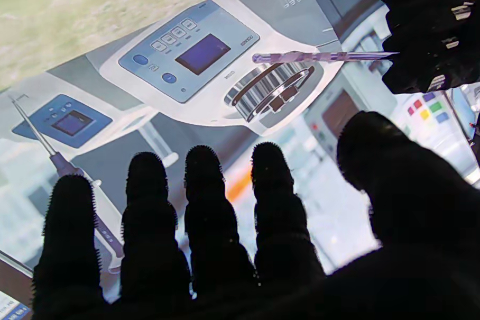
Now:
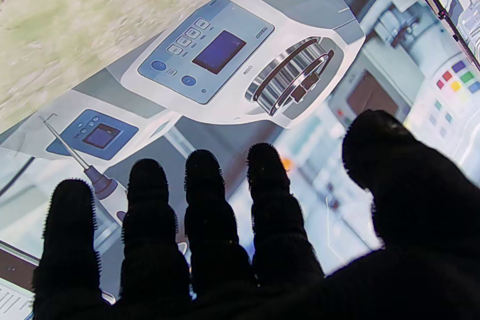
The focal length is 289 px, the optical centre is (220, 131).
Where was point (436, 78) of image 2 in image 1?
[408, 105]
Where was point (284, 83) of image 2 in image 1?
[264, 92]
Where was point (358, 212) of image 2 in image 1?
[323, 225]
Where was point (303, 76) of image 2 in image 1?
[282, 87]
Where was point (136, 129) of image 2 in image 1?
[109, 120]
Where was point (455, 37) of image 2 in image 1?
hidden
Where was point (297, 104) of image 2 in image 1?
[274, 114]
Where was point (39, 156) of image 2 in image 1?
[3, 137]
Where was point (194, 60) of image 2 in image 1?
[177, 59]
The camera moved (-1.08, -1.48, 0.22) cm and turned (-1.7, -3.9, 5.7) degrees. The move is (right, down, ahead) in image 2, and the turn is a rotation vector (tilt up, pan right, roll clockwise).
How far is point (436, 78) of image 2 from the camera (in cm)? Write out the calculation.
Match in image 1: (408, 105)
Lens distortion: small
With the camera's turn undone = (408, 105) rotated by (1.7, 3.9, -5.7) degrees = (434, 74)
Disparity in y = 74 - 78 = -4 px, too small to triangulate
Estimated depth ≈ 103.6 cm
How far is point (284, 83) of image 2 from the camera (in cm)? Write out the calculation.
Match in image 1: (264, 92)
Lens distortion: small
With the camera's turn undone = (264, 92) rotated by (1.7, 3.9, -5.7) degrees = (280, 77)
Disparity in y = 77 - 83 = -6 px, too small to triangulate
Estimated depth ≈ 74.0 cm
